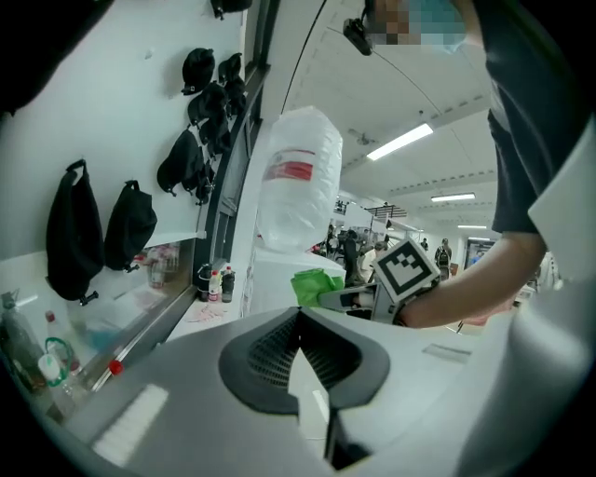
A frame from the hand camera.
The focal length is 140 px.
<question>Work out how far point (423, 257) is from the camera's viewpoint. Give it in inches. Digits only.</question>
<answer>5.3</answer>
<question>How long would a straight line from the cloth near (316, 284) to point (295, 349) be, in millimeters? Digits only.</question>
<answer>155</answer>
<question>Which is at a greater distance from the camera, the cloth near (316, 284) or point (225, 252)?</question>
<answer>point (225, 252)</answer>
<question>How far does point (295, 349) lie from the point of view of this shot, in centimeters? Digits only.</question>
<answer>9.6</answer>
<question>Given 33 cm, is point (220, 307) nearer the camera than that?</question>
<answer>nope</answer>
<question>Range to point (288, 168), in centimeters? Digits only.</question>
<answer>37.9</answer>
